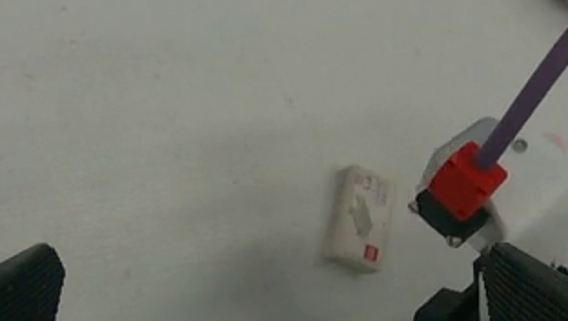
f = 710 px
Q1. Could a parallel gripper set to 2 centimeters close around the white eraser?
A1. nope

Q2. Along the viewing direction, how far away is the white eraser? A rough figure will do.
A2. approximately 39 centimeters

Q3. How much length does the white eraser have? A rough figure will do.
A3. approximately 5 centimeters

